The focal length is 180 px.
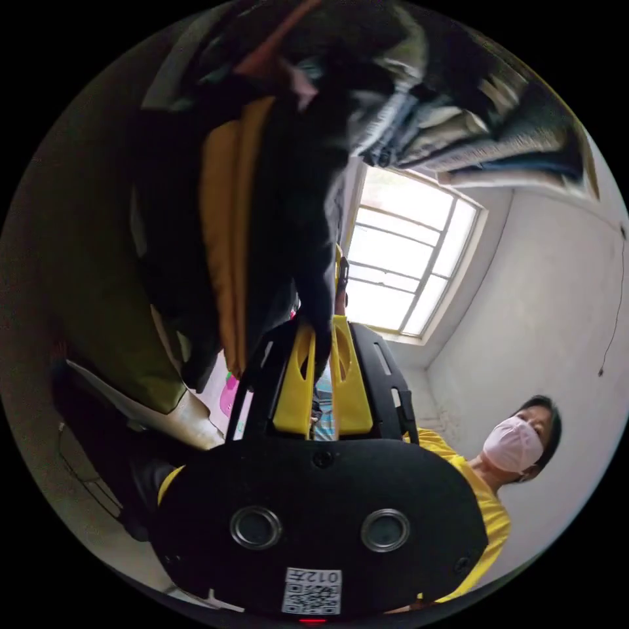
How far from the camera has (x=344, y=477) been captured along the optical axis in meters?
0.041

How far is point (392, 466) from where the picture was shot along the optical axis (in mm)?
43

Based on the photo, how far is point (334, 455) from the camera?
4.7cm

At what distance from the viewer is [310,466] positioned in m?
0.044

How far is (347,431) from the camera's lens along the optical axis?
0.200ft

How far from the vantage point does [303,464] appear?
45mm

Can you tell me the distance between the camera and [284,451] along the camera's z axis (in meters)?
0.048

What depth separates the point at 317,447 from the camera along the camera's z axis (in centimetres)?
4.9
